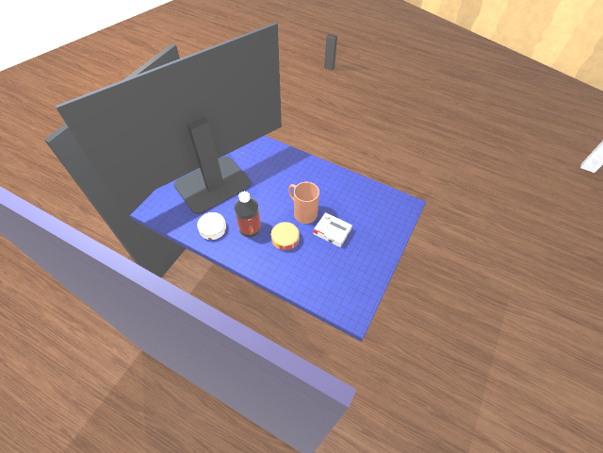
Operator: Distance of the box seen at 333,229 from the lens? I need it in centimetres.
Robot: 115.7cm
Operator: Is the can seen at 211,226 at less than 200cm from the camera?
Robot: yes
Operator: Who is nearer to the camera, the monitor seen at 183,121 or the point at 557,293?
Robot: the monitor seen at 183,121
Operator: Is the point at 292,143 less than 95cm out from the lens?
Robot: no
Operator: Taking 200cm as the threshold, is the mug seen at 301,208 beyond it from the camera?
Robot: no
Operator: Determine whether the point at 257,212 is located at a distance greater than 50cm from the camera.
Robot: yes
